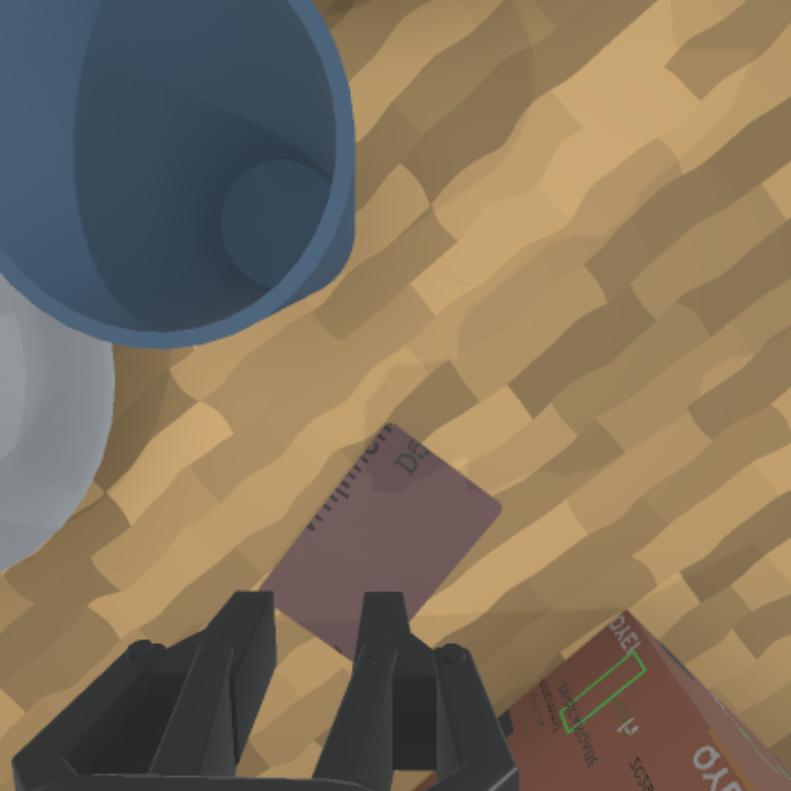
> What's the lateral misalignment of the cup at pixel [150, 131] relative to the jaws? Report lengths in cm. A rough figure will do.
4 left
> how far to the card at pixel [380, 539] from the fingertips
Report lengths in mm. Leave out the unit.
64
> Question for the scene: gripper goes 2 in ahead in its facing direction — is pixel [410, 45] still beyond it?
yes
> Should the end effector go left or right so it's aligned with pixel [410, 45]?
right
